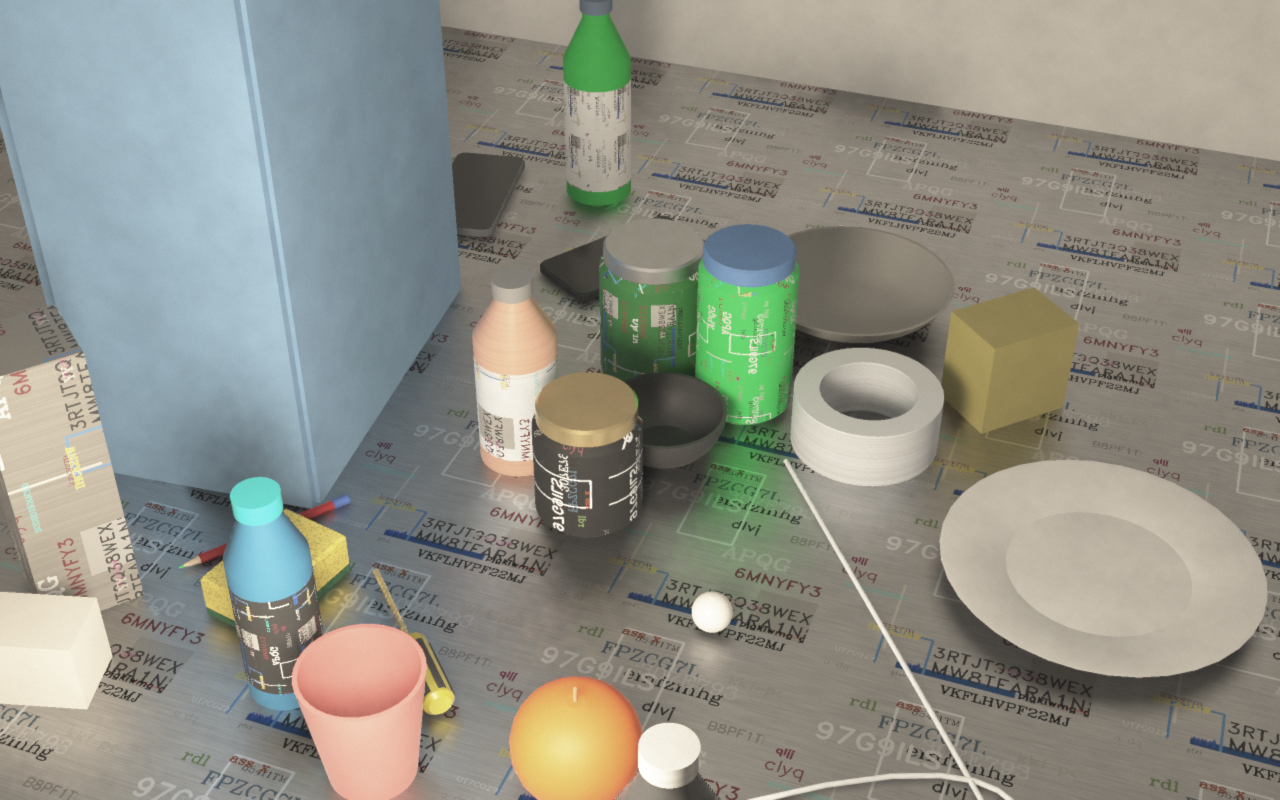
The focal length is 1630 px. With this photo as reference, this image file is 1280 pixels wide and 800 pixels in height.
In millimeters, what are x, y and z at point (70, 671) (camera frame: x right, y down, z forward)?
(-364, 173, 1043)

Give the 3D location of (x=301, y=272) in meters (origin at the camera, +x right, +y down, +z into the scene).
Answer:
(-0.234, -0.088, 1.130)

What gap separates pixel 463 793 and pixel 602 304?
0.450 meters

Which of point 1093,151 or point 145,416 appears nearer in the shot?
point 145,416

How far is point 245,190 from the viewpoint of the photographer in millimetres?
1065

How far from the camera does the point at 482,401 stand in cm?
122.8

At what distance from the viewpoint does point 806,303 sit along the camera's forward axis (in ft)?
4.729

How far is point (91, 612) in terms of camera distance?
41.84 inches

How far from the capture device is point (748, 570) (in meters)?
1.171

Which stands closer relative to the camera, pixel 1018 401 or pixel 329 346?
pixel 329 346

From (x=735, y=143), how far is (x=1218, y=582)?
73.7 centimetres

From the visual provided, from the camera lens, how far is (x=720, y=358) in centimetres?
126.9

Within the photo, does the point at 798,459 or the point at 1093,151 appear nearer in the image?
the point at 798,459

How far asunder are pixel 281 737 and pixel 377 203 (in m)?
0.418

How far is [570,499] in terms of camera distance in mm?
1171

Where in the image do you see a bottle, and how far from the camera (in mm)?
(597, 109), 1524 mm

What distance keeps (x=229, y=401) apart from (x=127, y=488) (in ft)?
0.427

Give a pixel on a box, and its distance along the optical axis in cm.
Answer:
(59, 467), 105.8 cm

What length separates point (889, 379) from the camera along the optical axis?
4.254 feet
